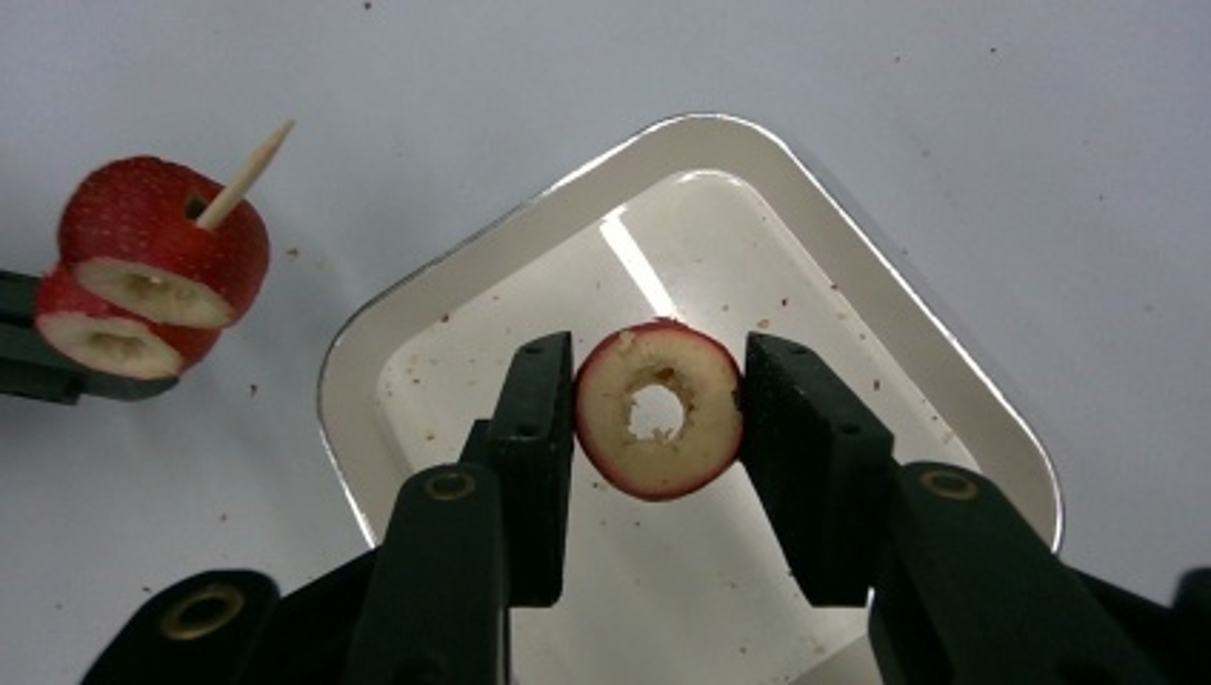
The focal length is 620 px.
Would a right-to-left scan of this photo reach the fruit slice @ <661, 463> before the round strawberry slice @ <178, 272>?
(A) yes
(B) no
(A)
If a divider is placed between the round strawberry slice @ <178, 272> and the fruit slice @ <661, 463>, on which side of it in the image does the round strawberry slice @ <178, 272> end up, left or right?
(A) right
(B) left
(B)
